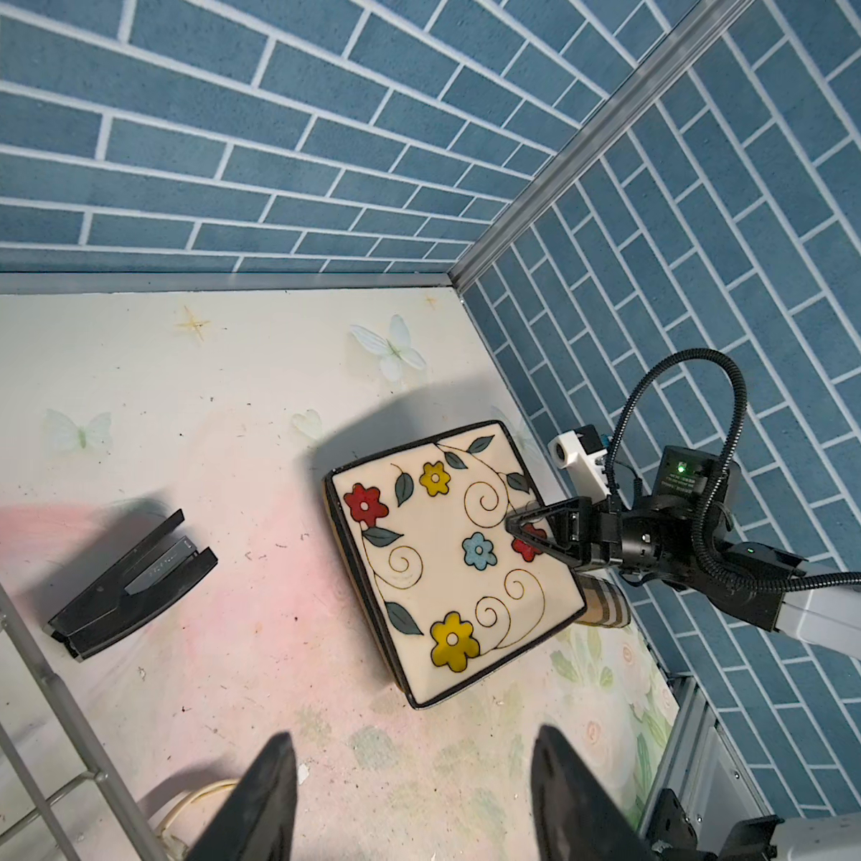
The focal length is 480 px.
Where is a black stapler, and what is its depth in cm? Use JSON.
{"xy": [160, 569], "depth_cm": 33.4}
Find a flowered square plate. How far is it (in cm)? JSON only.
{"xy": [461, 593], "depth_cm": 46.5}
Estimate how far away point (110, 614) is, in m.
0.302
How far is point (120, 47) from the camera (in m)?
0.293
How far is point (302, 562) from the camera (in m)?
0.422
